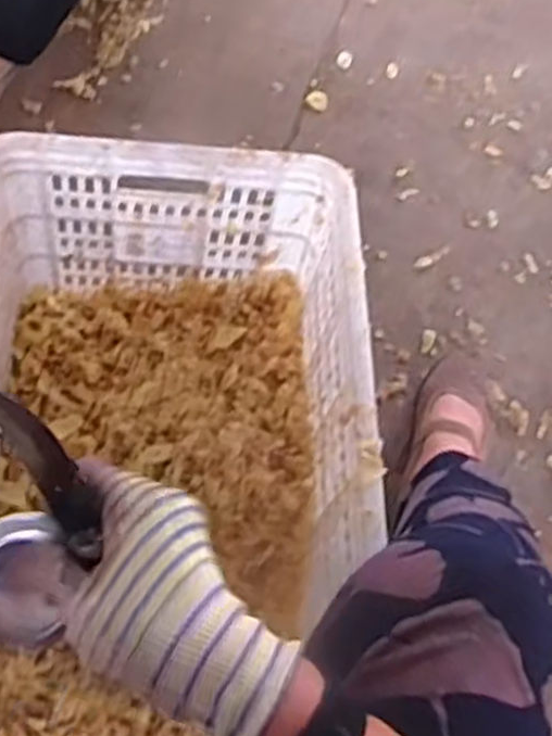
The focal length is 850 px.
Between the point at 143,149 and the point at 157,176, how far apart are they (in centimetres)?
3.4

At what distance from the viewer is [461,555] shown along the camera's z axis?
0.585m

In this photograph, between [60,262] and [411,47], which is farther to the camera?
[411,47]

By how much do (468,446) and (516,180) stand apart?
0.431 metres

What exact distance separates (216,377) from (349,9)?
0.712 metres

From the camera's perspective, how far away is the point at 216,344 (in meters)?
0.934

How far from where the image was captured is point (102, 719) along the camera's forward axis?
80.3cm

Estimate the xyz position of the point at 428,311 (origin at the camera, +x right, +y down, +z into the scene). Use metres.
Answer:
(0.187, -0.073, 1.079)

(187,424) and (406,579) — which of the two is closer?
(406,579)

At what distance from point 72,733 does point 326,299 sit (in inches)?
17.95

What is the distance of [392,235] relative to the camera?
43.72 inches

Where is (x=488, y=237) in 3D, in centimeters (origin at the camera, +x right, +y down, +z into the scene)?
(27.3, -17.2, 112.6)

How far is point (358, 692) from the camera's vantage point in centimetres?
53.4

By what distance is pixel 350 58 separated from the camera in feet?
4.040

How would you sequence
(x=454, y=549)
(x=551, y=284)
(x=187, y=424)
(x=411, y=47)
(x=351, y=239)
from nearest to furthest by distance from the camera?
1. (x=454, y=549)
2. (x=351, y=239)
3. (x=187, y=424)
4. (x=551, y=284)
5. (x=411, y=47)

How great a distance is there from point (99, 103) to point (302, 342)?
1.642 feet

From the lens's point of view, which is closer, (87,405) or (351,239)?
(351,239)

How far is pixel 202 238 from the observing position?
890 millimetres

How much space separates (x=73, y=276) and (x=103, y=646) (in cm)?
65.0

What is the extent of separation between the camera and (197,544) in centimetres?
38.8

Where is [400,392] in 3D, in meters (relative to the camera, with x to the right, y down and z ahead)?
(0.143, 0.026, 1.024)

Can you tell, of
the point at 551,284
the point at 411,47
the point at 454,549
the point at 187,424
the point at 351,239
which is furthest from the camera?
the point at 411,47

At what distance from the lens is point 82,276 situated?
952 mm
